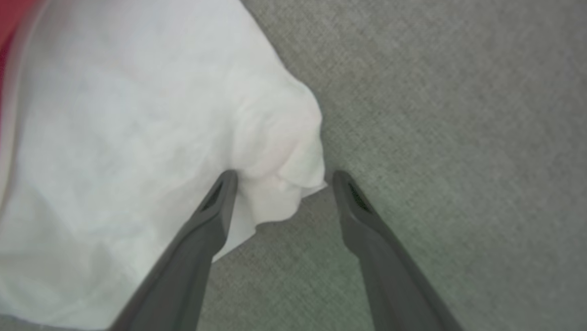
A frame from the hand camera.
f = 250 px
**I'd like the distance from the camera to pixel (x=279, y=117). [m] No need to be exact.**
That's 0.09 m.

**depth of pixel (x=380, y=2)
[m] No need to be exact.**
It's roughly 0.09 m from the lens.

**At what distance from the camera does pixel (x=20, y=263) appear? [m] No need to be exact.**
It's 0.09 m away.

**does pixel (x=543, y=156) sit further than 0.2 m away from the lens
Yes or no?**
No

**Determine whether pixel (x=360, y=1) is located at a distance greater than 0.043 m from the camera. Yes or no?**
Yes

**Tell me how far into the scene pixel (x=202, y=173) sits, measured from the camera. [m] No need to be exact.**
Looks like 0.09 m.

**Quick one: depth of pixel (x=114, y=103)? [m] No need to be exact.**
0.09 m.

